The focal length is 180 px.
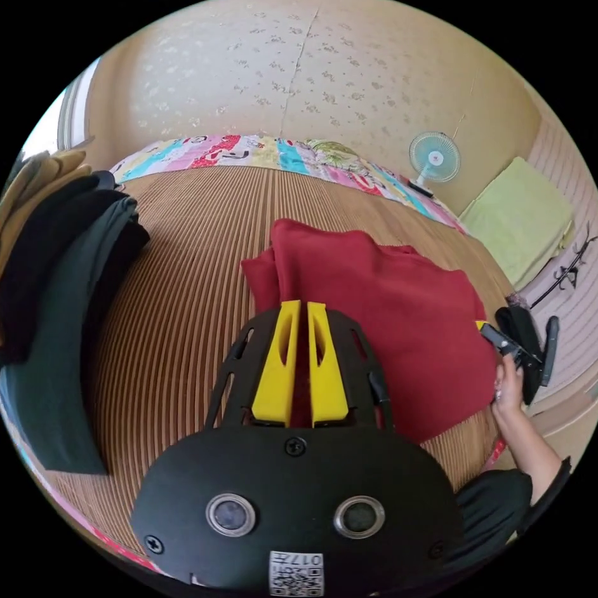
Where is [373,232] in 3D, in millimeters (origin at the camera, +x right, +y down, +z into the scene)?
(191, -173, 422)

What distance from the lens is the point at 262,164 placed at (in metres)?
0.62

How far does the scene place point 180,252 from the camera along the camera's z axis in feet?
0.83

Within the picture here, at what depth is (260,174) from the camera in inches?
21.30

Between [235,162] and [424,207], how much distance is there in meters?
1.10

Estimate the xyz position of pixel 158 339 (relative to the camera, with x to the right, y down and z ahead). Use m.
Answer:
(-0.163, 0.045, 0.166)

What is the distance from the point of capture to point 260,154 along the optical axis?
733 mm

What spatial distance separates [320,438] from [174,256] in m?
0.31

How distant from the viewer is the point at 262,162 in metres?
0.64

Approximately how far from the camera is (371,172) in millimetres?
1024

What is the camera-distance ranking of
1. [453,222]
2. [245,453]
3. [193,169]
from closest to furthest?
1. [245,453]
2. [193,169]
3. [453,222]

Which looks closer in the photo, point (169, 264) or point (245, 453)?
point (245, 453)

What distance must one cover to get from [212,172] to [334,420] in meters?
0.73

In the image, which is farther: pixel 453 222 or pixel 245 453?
pixel 453 222

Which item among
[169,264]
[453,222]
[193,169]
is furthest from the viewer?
[453,222]

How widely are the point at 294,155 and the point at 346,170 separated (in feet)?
1.06

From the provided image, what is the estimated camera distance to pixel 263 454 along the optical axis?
1.63 inches

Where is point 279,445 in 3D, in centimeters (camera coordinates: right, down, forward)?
(-0.7, 4.6, 4.4)

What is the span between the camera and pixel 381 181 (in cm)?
94.1

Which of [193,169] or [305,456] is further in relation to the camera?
[193,169]

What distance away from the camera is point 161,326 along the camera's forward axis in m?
0.18

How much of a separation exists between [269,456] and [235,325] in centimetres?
17.1

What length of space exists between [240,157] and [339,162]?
24.48 inches
